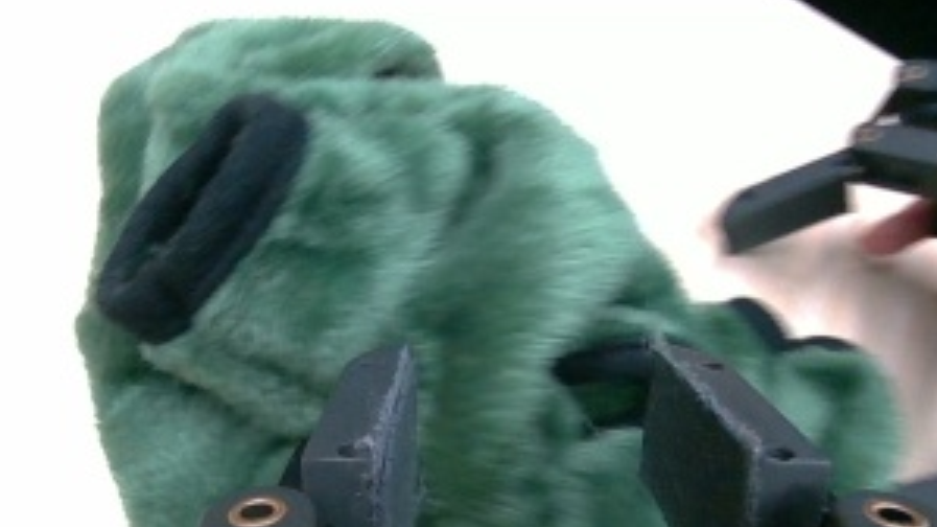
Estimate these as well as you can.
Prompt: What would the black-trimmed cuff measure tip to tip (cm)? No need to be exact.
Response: close to 4 cm

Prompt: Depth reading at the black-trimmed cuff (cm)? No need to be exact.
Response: About 11 cm from the camera.

